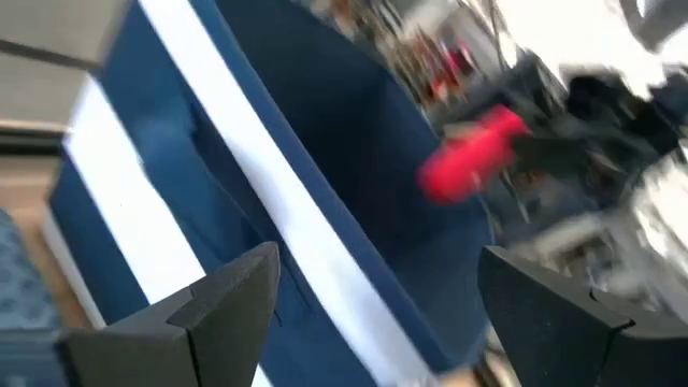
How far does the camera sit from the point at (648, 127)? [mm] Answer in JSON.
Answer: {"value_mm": 353}
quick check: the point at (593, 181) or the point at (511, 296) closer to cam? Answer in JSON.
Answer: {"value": "point at (511, 296)"}
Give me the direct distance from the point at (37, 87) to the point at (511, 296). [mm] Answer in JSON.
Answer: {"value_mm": 1870}
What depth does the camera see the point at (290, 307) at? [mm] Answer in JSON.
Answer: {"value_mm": 170}
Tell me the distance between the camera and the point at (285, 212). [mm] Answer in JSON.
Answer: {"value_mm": 165}
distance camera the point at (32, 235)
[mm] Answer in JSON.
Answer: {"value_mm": 295}
